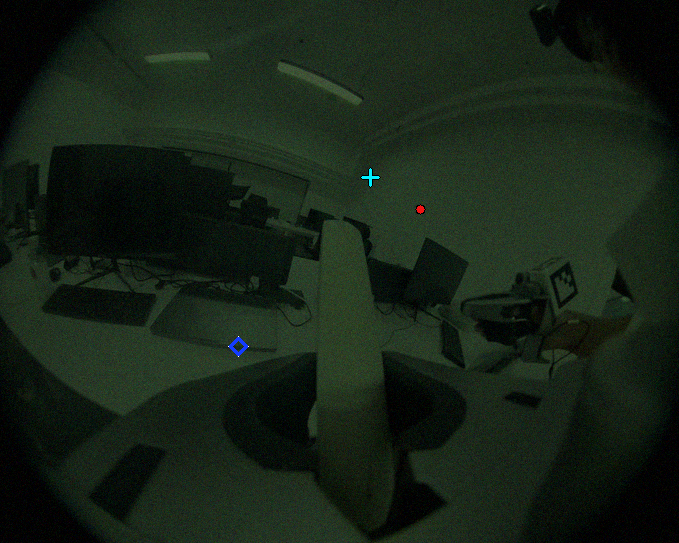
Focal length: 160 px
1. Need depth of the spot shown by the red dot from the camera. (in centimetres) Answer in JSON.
{"value_cm": 189}
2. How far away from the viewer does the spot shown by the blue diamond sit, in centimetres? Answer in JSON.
{"value_cm": 36}
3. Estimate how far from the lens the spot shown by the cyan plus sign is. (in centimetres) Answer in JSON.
{"value_cm": 302}
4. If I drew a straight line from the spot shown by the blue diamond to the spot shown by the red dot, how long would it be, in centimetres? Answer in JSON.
{"value_cm": 226}
